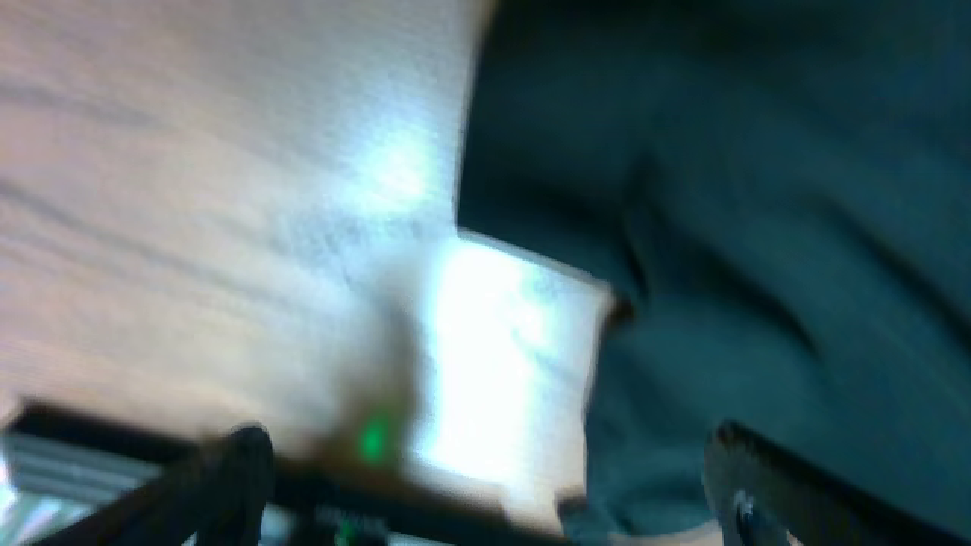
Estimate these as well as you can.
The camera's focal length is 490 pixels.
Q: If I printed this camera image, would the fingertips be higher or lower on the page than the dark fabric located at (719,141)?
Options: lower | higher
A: lower
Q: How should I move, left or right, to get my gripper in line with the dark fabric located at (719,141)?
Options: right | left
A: right
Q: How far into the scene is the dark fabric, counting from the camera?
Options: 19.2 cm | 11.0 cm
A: 19.2 cm
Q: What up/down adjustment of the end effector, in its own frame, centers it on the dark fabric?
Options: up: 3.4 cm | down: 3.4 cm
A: up: 3.4 cm
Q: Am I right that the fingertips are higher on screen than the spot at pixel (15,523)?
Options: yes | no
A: yes
